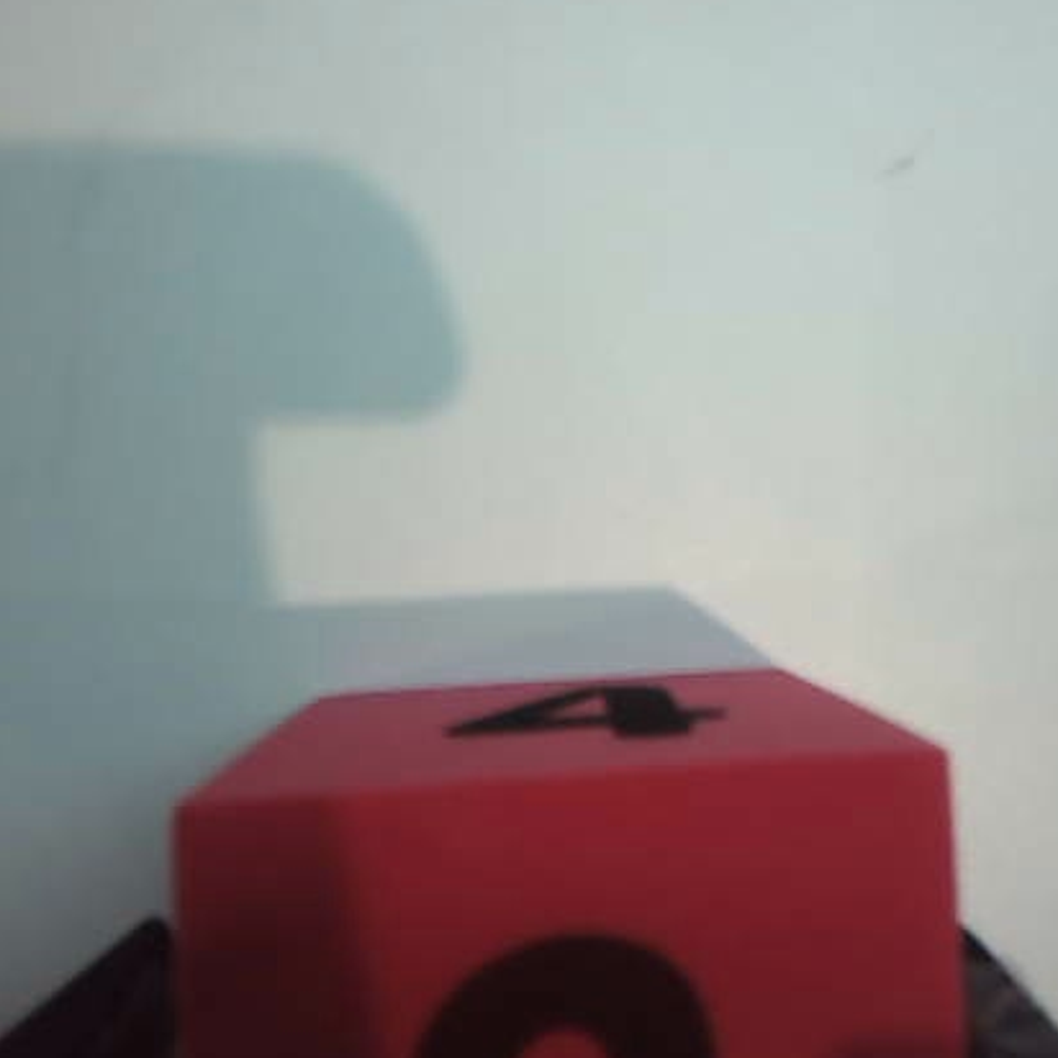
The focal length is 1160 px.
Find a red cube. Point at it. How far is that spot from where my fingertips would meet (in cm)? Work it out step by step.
Where the fingertips would meet: pixel (555, 968), depth ≈ 9.5 cm
Red cube: pixel (666, 894), depth ≈ 7.6 cm
Forward = object depth - fingertip depth = 7.6 - 9.5 = -1.9 cm
Right of the fingertips ≈ 0.9 cm
Down from the fingertips ≈ -1.2 cm
Straight-line distance = √(forward² + right² + down²) = √((-1.9)² + 0.9² + (-1.2)²) = 2.4 cm
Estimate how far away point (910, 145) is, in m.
0.13
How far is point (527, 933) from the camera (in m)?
0.07
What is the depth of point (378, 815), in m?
0.07
